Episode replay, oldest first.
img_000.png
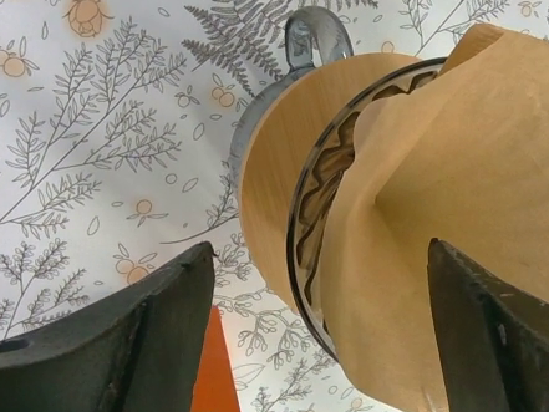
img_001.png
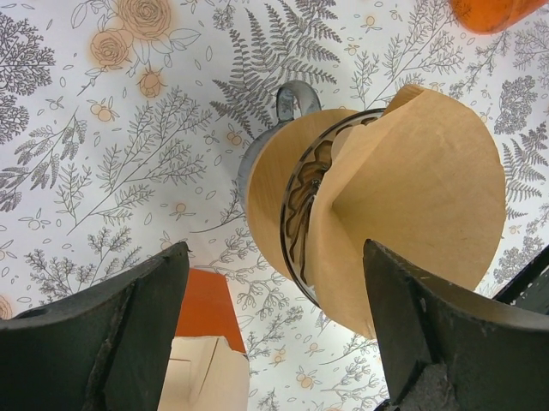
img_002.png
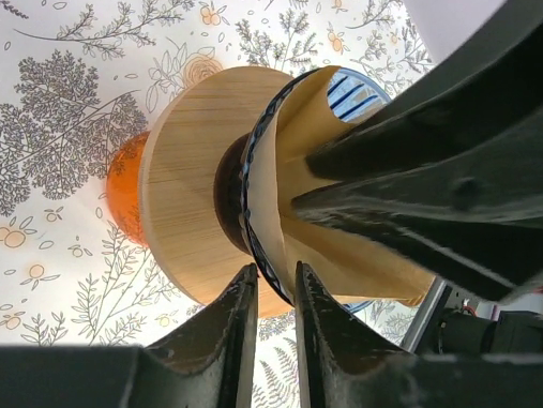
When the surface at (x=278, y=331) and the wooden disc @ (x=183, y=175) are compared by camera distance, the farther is the surface at (x=278, y=331).
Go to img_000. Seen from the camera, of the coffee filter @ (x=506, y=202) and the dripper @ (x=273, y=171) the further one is the dripper.
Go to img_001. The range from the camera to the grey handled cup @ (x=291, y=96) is 30.5 cm.
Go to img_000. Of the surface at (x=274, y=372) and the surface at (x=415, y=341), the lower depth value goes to the surface at (x=415, y=341).
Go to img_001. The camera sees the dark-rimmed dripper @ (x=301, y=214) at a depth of 15.8 cm.
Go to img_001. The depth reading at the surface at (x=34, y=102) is 25.9 cm.
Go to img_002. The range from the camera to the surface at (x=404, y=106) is 12.5 cm.
